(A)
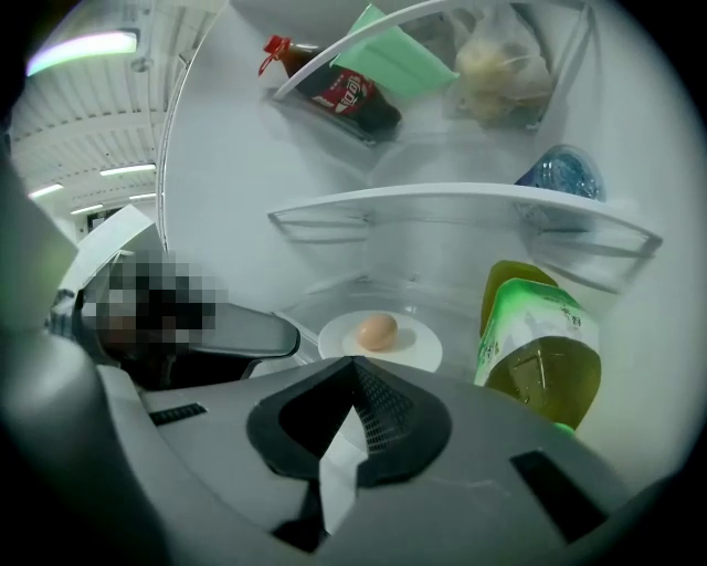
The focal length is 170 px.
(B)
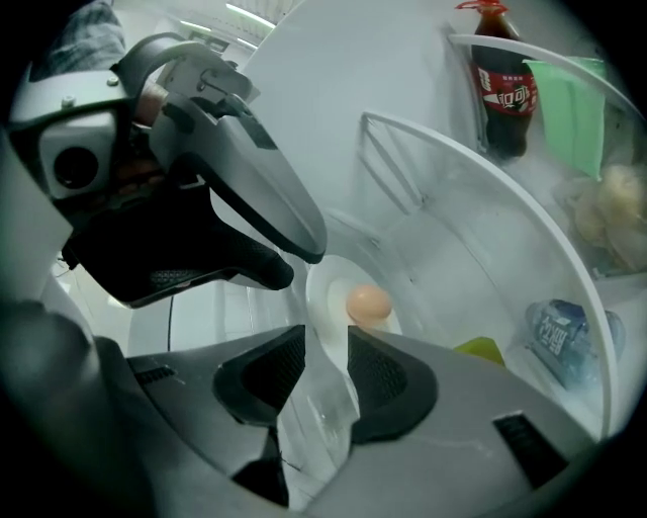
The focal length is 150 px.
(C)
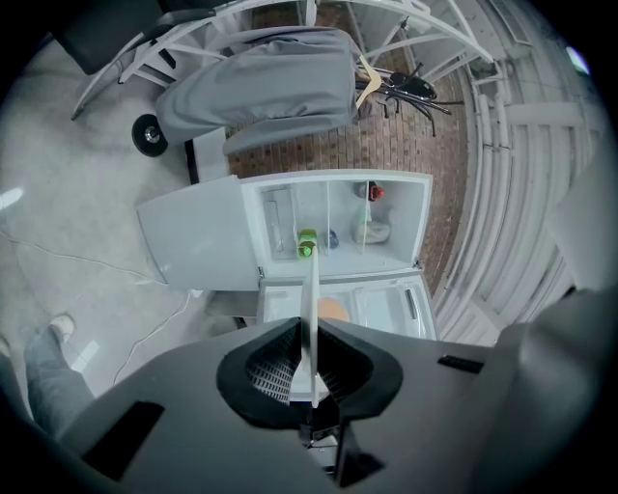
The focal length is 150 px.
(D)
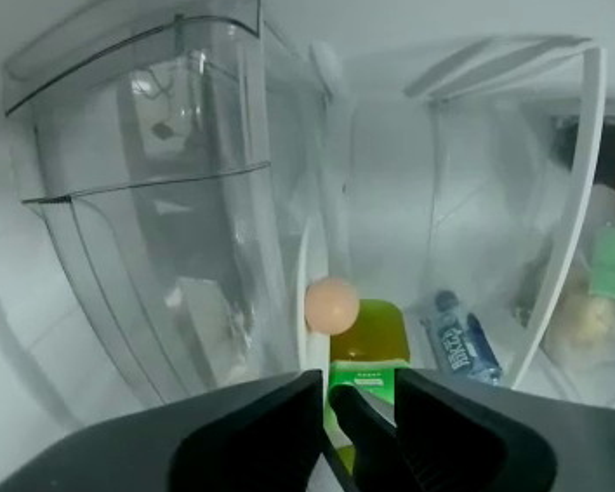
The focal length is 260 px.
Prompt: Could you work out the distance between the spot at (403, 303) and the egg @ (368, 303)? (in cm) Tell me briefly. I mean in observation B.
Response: About 24.9 centimeters.

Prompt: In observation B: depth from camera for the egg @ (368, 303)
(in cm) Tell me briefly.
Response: About 13.8 centimeters.

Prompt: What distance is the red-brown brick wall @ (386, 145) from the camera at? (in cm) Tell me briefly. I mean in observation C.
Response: 88.9 centimeters, roughly.

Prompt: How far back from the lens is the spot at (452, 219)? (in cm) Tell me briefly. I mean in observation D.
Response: Approximately 37.9 centimeters.

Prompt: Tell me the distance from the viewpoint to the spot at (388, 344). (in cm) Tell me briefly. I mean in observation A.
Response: About 19.1 centimeters from the camera.

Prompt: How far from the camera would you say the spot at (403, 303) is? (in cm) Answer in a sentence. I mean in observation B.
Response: It's 32.9 centimeters away.

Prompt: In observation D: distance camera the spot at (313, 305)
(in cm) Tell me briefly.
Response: Roughly 17.4 centimeters.

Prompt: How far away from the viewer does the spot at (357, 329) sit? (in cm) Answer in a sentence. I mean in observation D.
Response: Its depth is about 33.8 centimeters.

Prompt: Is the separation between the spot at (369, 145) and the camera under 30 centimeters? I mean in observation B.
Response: yes

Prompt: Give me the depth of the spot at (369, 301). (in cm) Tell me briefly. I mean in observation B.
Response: Approximately 13.7 centimeters.

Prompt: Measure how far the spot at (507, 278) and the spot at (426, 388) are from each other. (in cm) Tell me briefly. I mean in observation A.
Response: Around 19.9 centimeters.

